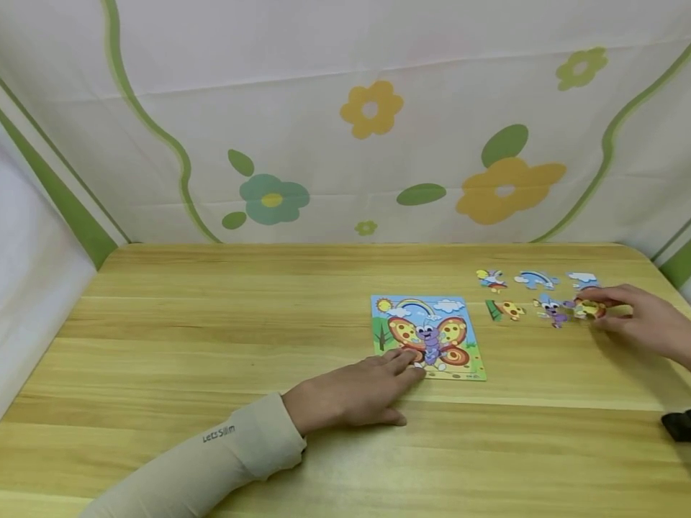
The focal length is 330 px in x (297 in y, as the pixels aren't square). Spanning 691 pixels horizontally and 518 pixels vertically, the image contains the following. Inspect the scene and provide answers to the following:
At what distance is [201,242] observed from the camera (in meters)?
0.657

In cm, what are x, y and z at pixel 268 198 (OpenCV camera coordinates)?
(-13.6, -11.6, 56.9)

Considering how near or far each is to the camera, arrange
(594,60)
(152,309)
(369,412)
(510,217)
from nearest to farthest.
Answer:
1. (369,412)
2. (594,60)
3. (152,309)
4. (510,217)

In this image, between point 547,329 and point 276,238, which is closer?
point 547,329

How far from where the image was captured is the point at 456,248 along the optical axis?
2.178ft

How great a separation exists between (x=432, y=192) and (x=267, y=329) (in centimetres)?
36.8

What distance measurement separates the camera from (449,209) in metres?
0.607

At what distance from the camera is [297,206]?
589mm

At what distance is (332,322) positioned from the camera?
0.541m

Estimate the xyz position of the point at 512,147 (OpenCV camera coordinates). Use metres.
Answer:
(0.234, -0.176, 0.509)

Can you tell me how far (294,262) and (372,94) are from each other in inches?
13.24

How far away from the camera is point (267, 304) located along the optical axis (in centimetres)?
55.8

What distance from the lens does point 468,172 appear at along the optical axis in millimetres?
543

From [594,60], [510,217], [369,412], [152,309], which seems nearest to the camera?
[369,412]

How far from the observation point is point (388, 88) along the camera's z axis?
0.431 metres

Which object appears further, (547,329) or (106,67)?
(547,329)

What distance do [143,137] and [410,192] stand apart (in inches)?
16.79

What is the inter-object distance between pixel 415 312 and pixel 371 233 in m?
0.187

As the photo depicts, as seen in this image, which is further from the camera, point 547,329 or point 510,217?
point 510,217

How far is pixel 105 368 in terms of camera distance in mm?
466

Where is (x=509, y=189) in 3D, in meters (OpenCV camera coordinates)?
(0.258, -0.124, 0.573)

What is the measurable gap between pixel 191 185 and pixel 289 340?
0.329 metres

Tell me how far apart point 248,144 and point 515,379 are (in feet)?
1.720
